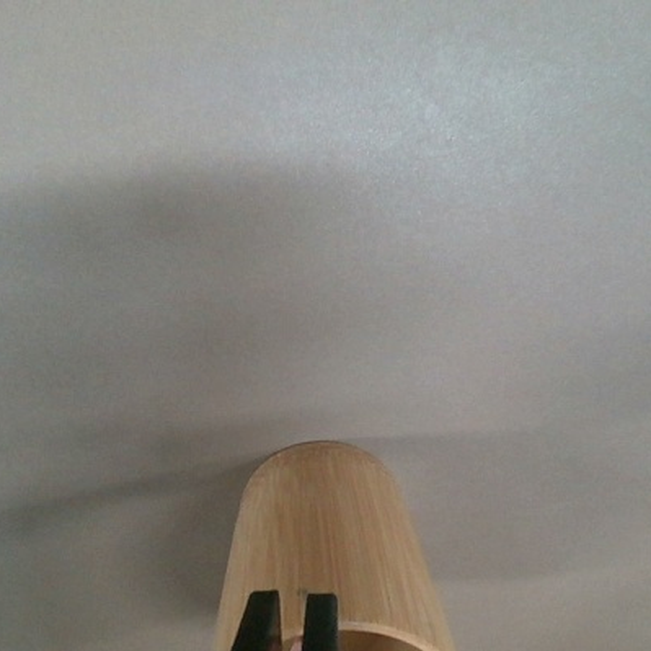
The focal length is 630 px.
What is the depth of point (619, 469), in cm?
31.1
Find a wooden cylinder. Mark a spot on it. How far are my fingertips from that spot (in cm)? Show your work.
Where the fingertips would meet: at (293, 624), depth ≈ 16.4 cm
Wooden cylinder: at (322, 518), depth ≈ 24.3 cm
Forward = object depth − fingertip depth = 24.3 − 16.4 = 7.9 cm
Right of the fingertips ≈ 0.6 cm
Down from the fingertips ≈ -1.2 cm
Straight-line distance = √(forward² + right² + down²) = √(7.9² + 0.6² + (-1.2)²) = 8.0 cm
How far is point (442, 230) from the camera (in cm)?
27.0
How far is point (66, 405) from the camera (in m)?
0.290
